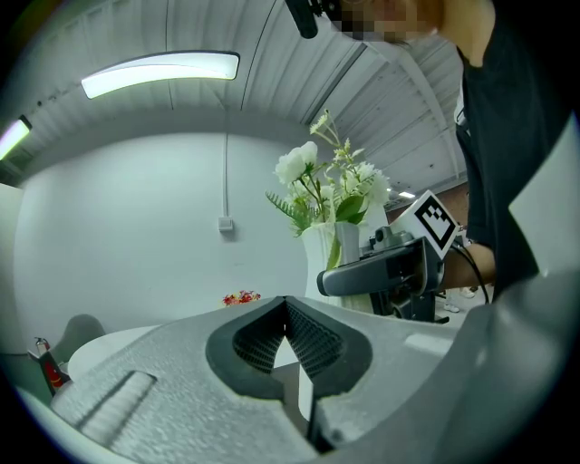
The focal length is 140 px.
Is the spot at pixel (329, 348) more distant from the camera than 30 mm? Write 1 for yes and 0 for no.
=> 1
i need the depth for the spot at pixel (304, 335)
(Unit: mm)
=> 79 mm
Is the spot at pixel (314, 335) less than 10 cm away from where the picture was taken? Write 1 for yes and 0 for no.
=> 1
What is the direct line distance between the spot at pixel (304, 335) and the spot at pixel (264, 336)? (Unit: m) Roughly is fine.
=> 0.03 m
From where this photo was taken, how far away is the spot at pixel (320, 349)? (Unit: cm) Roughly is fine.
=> 6 cm
